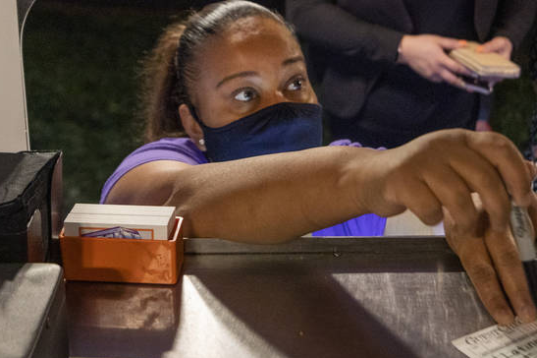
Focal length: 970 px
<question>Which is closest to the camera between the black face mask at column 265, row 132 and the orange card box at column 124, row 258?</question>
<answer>orange card box</answer>
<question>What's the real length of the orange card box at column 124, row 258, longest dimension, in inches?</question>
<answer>4.3</answer>
